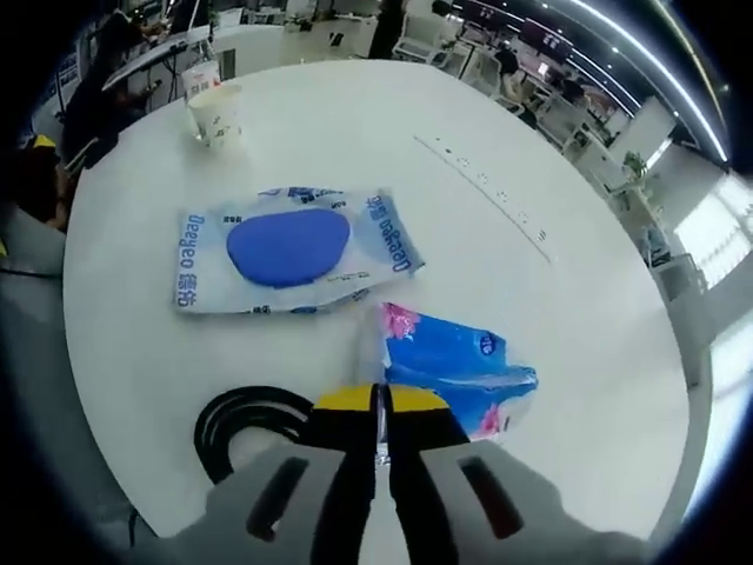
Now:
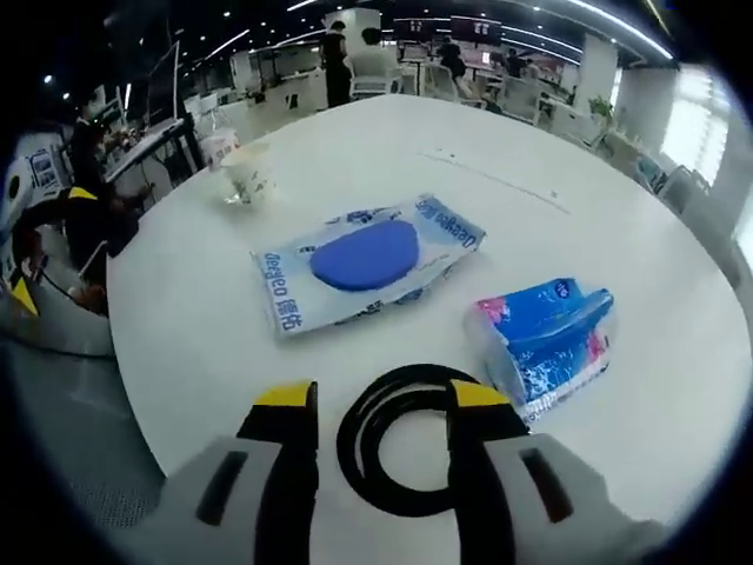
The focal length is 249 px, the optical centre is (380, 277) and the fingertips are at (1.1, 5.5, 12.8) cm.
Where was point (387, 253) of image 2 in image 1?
[305, 250]
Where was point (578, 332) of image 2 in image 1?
[480, 396]
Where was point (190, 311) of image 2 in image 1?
[122, 254]
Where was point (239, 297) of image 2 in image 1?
[161, 252]
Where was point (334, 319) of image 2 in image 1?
[225, 310]
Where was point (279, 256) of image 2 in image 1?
[203, 221]
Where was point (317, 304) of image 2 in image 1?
[217, 286]
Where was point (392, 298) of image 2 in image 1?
[284, 306]
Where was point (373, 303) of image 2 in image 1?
[261, 306]
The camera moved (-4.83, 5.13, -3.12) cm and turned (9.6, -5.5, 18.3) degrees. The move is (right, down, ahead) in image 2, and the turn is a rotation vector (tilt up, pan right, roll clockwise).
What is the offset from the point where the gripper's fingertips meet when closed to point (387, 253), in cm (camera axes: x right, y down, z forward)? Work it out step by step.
In image 1: (305, 250)
Lens distortion: small
Corrected for the turn = (305, 250) rotated by (-9.6, 5.5, -18.3) degrees = (332, 312)
Disparity in y = 312 - 253 = 59 px
Pixels from centre = 312 - 277 = 35 px
Depth = (focal length * move down - pixels from centre * move ahead) / disparity = (249 * 5.13 - 35 * (-3.12)) / 59 = (1277.37 - (-109.2)) / 59 = 1386.57 / 59 = 23.5 cm
Right of the camera = (x - centre x) * depth / focal length = (387 - 380) * 23.5 / 249 = 0.7 cm
Down from the camera = (y - centre y) * depth / focal length = (253 - 277) * 23.5 / 249 = -2.3 cm
Offset = (right, down, depth) - fingertips = (0.7, -2.3, 23.5) - (1.1, 5.5, 12.8) = (-0.4, -7.8, 10.7) cm
Between the fingers? no
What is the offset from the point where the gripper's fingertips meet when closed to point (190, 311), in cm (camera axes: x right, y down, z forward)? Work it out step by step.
In image 1: (122, 254)
Lens distortion: too large to triangulate
Depth ≈ 20.6 cm
Right of the camera ≈ -20.3 cm
Down from the camera ≈ 3.6 cm
Offset = (right, down, depth) - fingertips = (-20.3, 3.6, 20.6) - (1.1, 5.5, 12.8) = (-21.4, -1.9, 7.8) cm
Between the fingers? no
